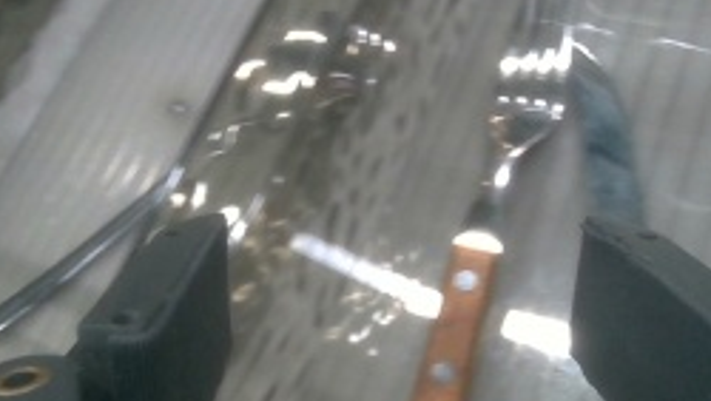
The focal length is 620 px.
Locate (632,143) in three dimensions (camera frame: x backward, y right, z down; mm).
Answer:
(-212, 94, -19)

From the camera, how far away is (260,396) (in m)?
0.17

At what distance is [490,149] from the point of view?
0.22 meters

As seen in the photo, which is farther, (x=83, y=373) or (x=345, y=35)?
(x=345, y=35)

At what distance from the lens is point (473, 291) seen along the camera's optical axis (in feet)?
0.61

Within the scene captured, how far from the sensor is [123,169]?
0.26 m

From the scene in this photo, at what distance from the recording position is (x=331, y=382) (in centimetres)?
19.9

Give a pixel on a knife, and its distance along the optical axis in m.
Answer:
(604, 160), 0.208 m

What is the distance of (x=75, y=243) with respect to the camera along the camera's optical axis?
0.25 meters

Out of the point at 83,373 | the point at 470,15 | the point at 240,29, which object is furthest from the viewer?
the point at 240,29

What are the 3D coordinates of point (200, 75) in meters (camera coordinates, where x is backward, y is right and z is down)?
(-0.272, -0.068, -0.055)

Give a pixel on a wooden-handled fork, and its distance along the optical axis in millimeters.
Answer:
(462, 302), 185 millimeters

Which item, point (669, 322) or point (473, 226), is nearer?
point (669, 322)

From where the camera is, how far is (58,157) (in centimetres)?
27.1

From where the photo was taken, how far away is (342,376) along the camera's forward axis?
19.9 centimetres

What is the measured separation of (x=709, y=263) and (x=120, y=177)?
0.720 ft

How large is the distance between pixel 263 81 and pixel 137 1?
16.9 centimetres

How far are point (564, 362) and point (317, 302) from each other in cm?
7.7

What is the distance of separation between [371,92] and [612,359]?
0.12m
